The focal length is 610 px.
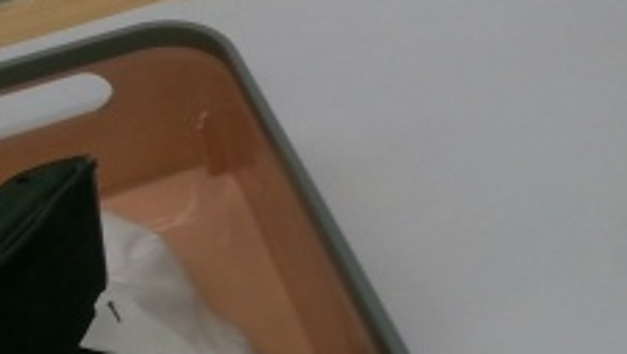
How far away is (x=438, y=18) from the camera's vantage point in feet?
1.312

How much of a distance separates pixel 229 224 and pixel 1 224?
226 mm

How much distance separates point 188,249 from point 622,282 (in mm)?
196

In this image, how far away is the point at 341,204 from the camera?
0.303m

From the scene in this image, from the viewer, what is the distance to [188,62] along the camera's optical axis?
0.271 m

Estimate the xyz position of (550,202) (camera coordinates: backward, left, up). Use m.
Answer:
(-0.298, -0.116, -0.012)

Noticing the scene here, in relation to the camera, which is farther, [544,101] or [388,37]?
[388,37]

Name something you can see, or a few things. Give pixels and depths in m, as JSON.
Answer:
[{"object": "paper", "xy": [163, 296], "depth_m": 0.216}]

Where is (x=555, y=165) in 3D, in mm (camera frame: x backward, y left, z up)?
(-313, -125, 6)

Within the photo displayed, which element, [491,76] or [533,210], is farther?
[491,76]

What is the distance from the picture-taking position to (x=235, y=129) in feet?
0.917

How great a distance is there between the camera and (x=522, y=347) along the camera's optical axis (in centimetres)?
25.1

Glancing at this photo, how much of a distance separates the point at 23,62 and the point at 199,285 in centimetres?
12.3

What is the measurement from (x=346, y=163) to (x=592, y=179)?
0.124m

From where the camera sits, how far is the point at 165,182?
1.025 ft

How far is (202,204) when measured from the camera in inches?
11.96

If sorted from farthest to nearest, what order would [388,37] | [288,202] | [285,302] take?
[388,37]
[285,302]
[288,202]

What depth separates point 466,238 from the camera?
0.287 meters
